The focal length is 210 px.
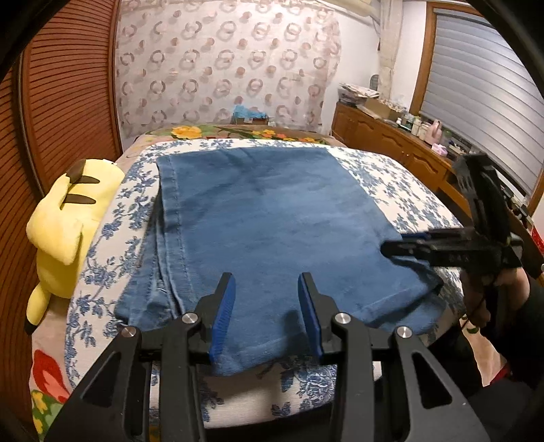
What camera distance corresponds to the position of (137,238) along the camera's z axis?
0.646 ft

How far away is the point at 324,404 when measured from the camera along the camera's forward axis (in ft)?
0.345

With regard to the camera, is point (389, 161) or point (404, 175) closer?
point (404, 175)

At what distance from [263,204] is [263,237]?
41 mm

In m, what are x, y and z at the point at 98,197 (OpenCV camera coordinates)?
(-0.411, -0.079, 0.391)

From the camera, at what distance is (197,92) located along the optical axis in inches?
62.28

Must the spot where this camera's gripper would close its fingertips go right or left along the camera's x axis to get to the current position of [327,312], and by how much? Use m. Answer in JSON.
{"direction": "right", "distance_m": 0.026}

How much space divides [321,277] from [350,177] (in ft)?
0.553

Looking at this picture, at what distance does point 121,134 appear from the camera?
1.593 m

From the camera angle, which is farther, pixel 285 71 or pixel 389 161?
pixel 285 71

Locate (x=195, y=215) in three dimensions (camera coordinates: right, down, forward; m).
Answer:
(-0.063, -0.013, 0.179)

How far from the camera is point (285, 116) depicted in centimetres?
195.1

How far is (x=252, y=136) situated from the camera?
121.7 cm

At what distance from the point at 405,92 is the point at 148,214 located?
7.783 ft

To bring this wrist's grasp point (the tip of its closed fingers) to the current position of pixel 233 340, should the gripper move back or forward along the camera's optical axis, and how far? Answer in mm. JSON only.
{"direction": "back", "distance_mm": 19}

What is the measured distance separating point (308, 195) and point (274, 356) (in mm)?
168

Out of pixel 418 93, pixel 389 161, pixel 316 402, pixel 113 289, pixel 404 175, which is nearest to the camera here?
pixel 316 402

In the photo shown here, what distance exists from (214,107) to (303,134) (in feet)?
3.100

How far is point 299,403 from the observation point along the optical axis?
10.7cm

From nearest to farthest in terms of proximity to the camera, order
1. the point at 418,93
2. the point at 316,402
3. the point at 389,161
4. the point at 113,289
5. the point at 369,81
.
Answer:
1. the point at 316,402
2. the point at 113,289
3. the point at 389,161
4. the point at 418,93
5. the point at 369,81

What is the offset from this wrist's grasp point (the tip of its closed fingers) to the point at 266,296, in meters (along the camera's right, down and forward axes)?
(0.000, 0.011, 0.009)

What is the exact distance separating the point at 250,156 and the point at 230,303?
18.3cm

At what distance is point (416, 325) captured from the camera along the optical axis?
14.1 centimetres

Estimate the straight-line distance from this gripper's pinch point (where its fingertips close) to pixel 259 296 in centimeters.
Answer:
1.5

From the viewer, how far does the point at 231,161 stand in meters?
0.229

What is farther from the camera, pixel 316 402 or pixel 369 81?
pixel 369 81

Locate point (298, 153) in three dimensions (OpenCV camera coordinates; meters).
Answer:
(0.042, -0.101, 0.266)
